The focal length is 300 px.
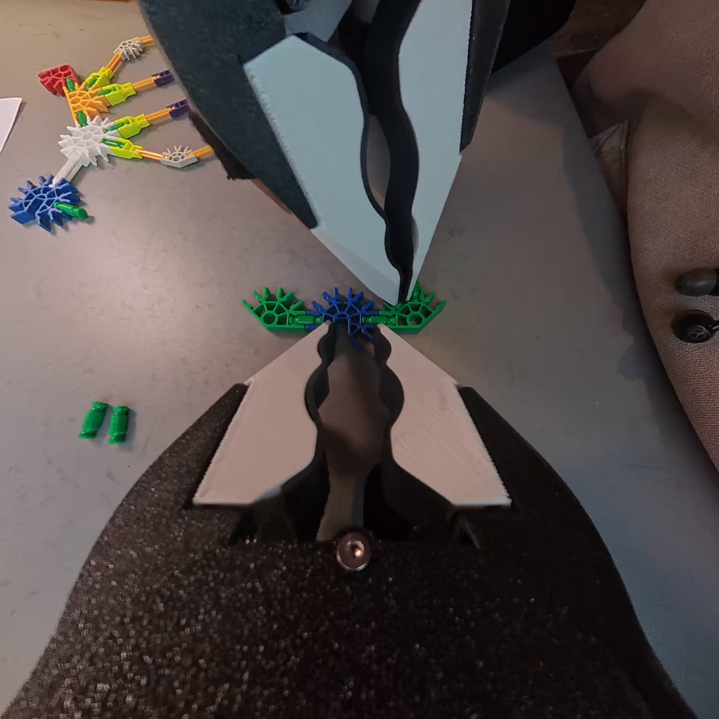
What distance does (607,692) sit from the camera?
38 millimetres

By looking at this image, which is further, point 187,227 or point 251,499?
point 187,227

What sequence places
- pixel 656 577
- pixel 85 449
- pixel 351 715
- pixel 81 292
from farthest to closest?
pixel 81 292
pixel 85 449
pixel 656 577
pixel 351 715

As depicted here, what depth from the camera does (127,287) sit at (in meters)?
0.172

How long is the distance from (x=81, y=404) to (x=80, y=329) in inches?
1.70

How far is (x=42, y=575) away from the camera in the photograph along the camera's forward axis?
13.0cm

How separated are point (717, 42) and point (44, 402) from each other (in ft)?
1.116

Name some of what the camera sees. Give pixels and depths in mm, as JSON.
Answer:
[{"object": "larger multicoloured rod-and-connector build", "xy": [89, 128], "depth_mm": 201}, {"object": "grey table", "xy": [155, 272], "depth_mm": 174}, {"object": "blue snowflake connector", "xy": [346, 309], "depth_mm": 158}]

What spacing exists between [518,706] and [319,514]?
10.6 cm

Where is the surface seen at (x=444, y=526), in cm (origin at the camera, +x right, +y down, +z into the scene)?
(1.7, 3.4, 6.1)

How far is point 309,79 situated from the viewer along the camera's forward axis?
73 millimetres

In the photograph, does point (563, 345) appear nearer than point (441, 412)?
No

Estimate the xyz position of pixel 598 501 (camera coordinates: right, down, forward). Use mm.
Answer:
(106, 63, 134)

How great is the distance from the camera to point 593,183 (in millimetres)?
185

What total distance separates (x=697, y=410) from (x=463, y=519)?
0.139m

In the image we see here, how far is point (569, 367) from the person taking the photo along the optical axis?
0.499 ft

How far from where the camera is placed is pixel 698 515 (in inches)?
5.15

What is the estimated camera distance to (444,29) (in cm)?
8.0
